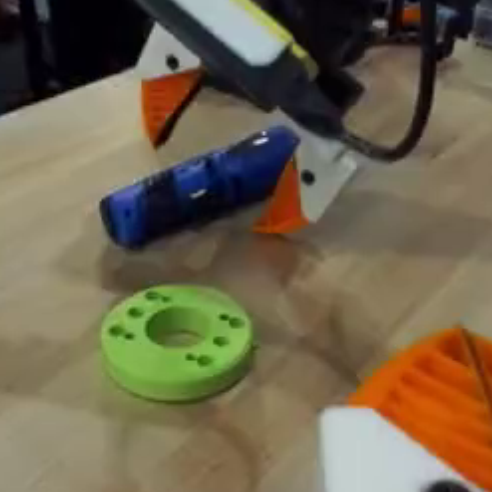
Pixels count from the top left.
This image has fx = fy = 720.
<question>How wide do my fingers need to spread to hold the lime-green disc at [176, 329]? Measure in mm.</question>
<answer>85 mm</answer>
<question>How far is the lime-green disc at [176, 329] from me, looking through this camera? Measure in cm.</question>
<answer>44.4 cm</answer>
